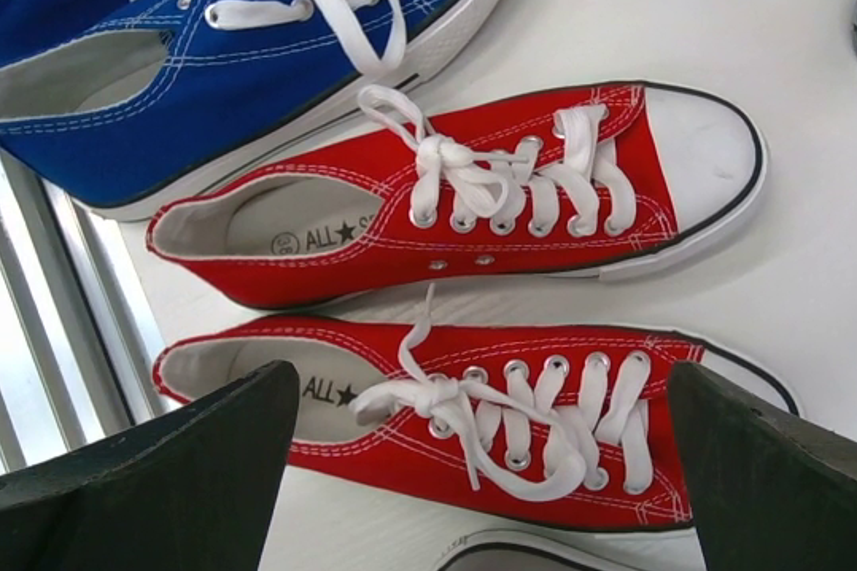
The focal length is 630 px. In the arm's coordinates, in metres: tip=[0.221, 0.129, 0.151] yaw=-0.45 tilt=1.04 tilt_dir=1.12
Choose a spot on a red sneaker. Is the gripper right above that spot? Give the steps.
Red sneaker: at (496, 419)
Where the gripper would land: (485, 388)
Offset right in the image ≈ 0.004 m
Offset up in the image ≈ -0.011 m
Image right, in the arm's axes = (cos(yaw), sin(yaw)) = (cos(-0.45), sin(-0.45)) = (0.900, -0.435)
Image up, in the arm's axes = (-sin(yaw), cos(yaw)) = (0.435, 0.900)
Move = offset right * image right + offset up * image up = 0.004 * (0.900, -0.435) + (-0.011) * (0.435, 0.900) = (-0.001, -0.012) m
Goal = tip + move = (0.221, 0.129) + (-0.001, -0.012) = (0.220, 0.117) m
Length of the move = sqrt((-0.001)^2 + (-0.012)^2) = 0.012 m
Lined up (within 0.02 m)? 0.012 < 0.02, so yes
